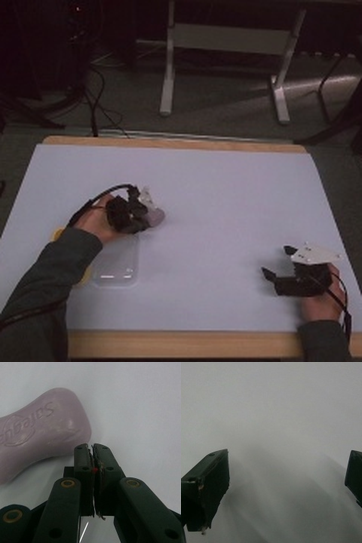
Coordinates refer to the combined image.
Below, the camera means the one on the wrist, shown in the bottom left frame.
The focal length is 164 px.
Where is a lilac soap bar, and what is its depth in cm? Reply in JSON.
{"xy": [28, 436], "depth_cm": 11.1}
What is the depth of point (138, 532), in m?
0.054
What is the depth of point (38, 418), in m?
0.112
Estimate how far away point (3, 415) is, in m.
0.150
